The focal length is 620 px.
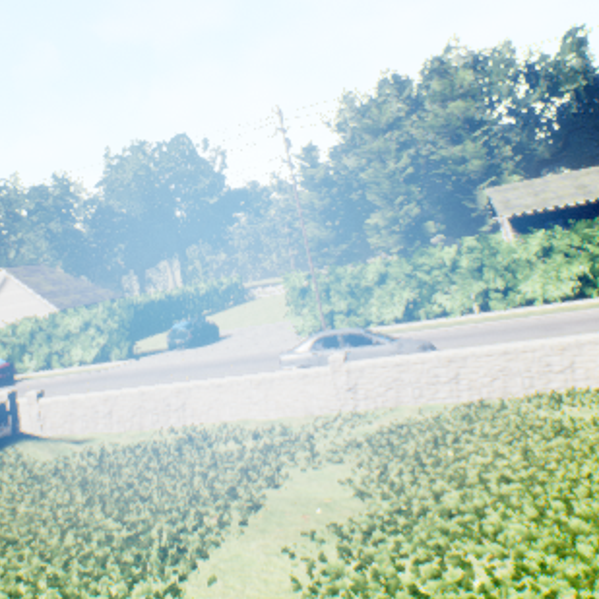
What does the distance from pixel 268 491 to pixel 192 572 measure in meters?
3.37

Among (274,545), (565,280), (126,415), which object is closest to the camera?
(274,545)

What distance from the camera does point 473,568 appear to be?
6665 mm

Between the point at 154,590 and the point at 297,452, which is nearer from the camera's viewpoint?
the point at 154,590

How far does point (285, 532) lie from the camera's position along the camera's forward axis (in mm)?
8057

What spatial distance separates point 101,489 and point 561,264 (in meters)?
25.5

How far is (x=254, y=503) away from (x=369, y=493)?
1.56m

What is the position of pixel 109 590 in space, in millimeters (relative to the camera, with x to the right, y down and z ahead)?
(-1962, 2839, 6595)

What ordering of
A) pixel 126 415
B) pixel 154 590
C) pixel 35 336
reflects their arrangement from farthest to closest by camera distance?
pixel 35 336 > pixel 126 415 > pixel 154 590

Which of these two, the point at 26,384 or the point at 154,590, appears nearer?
the point at 154,590

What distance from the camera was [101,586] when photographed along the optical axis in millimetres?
6677

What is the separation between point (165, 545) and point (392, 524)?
259 cm

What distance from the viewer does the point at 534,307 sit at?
1230 inches

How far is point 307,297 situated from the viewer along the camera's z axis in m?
33.8

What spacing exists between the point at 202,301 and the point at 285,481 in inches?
2336

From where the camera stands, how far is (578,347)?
16265 mm

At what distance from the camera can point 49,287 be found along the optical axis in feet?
168

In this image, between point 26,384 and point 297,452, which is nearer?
point 297,452

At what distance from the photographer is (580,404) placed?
14.7 m

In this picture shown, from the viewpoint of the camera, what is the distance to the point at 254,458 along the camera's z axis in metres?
12.8

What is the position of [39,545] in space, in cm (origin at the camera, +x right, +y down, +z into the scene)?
(-327, 300, 792)

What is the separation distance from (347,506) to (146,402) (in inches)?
442

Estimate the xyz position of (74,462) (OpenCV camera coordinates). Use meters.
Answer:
(-5.67, 3.97, 15.63)
